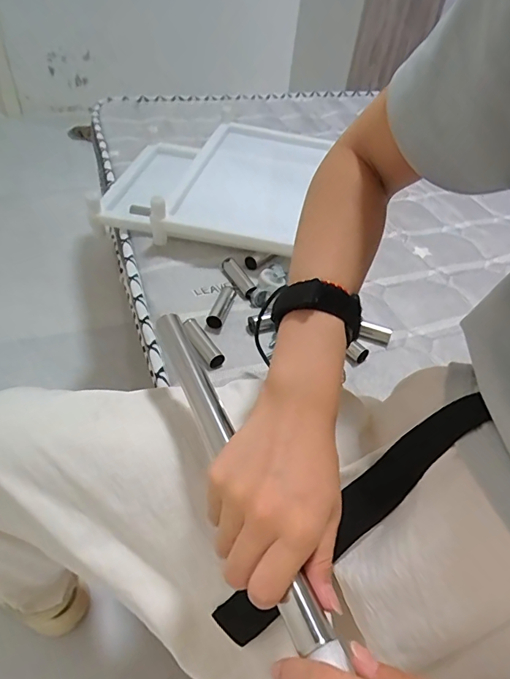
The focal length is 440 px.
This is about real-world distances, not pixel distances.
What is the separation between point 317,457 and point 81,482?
0.199m

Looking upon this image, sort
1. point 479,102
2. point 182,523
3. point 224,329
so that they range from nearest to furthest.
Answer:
point 479,102, point 182,523, point 224,329

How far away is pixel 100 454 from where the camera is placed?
1.137 ft

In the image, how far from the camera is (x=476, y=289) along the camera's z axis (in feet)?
2.317

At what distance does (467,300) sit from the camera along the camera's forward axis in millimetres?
683

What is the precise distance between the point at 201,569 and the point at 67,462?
13.3cm

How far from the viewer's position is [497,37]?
0.745 feet

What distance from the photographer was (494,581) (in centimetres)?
22.7

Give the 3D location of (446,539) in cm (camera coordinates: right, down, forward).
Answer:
(10.9, 11.4, 25.1)

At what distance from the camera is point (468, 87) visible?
24.9 centimetres

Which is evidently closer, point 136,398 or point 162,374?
point 136,398

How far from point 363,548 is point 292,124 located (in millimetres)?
1161

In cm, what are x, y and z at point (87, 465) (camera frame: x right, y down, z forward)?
(-13.2, 10.0, 34.6)

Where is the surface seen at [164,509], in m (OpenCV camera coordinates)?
(-0.069, 0.130, 0.336)

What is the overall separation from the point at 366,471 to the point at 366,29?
2.317m

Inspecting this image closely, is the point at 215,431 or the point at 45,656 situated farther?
the point at 45,656

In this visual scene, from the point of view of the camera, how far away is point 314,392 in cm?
27.6

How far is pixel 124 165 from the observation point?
878 millimetres

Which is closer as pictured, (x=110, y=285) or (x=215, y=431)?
(x=215, y=431)

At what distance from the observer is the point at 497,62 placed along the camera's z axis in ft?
0.764

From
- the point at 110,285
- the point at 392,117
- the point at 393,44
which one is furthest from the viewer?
the point at 393,44

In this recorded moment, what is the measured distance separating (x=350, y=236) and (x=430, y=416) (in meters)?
0.138

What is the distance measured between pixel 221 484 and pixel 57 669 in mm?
618
